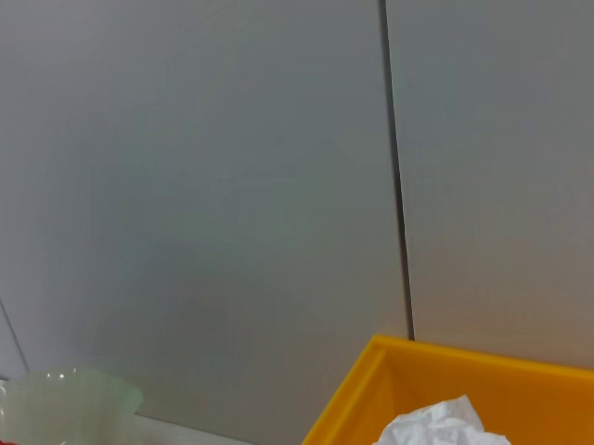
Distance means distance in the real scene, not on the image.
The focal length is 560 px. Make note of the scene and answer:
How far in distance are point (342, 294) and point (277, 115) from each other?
11.9cm

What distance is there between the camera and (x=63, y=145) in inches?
15.81

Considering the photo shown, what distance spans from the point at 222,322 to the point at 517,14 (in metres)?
0.275

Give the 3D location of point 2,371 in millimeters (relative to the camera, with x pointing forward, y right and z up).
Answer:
(598, -317, -156)

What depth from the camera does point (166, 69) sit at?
13.23 inches

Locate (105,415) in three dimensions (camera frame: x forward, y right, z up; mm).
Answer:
(465, -162, -158)

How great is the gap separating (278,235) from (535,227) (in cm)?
15.1

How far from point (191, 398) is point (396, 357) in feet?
0.665

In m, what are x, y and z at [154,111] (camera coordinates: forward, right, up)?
(0.353, -0.093, 0.070)

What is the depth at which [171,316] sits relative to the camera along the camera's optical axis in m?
0.431

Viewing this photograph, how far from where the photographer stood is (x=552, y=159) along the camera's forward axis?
275 mm

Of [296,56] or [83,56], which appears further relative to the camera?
[83,56]

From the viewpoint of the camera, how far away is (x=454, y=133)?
0.289 meters

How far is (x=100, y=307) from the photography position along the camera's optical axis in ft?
1.526

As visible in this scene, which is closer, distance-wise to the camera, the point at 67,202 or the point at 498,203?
the point at 498,203

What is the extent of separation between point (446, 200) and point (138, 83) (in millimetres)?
199

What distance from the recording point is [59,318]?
498 millimetres

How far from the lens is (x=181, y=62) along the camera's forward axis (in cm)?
33.0

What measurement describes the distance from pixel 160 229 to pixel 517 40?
0.840 feet

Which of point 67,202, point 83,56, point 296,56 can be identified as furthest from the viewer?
point 67,202

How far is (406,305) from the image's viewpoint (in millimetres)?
342

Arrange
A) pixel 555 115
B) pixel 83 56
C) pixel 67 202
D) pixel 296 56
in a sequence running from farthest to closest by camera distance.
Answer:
pixel 67 202 > pixel 83 56 > pixel 296 56 > pixel 555 115
